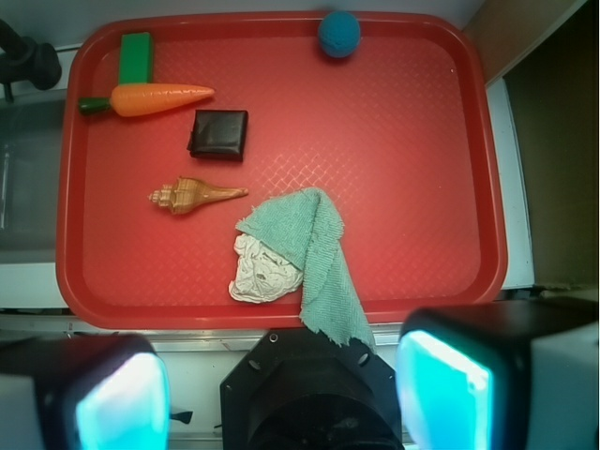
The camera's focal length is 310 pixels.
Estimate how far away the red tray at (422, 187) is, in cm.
28.1
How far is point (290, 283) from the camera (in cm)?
25.6
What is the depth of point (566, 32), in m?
0.211
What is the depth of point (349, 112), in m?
0.286
